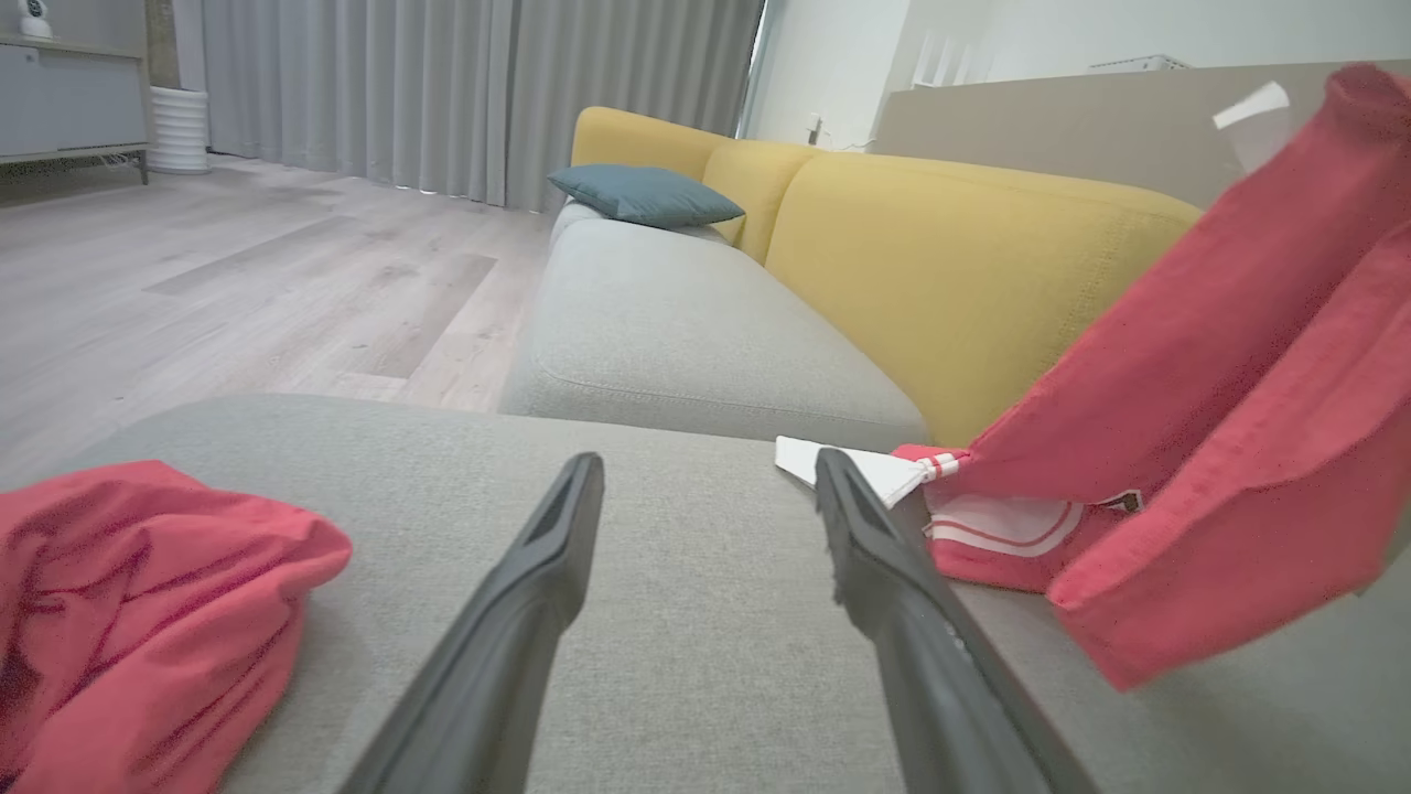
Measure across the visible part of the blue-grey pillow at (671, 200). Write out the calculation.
Actual size ~ 64.7 cm
Opposite edges: (548, 176), (743, 214)
Size in pixels = sqrt((743 - 548)**2 + (214 - 176)**2) = 199 px
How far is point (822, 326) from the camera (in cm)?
99.1
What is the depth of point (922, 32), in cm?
159.9
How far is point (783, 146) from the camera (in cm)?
180.2
